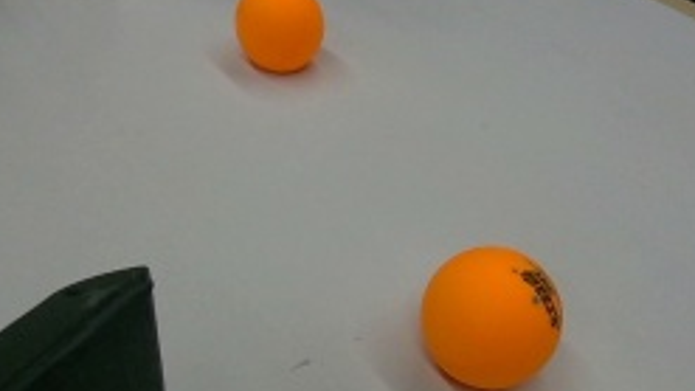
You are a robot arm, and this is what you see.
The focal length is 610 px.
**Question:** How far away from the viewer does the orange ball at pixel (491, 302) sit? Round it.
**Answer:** 0.16 metres

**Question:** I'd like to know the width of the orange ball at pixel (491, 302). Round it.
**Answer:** 0.04 metres

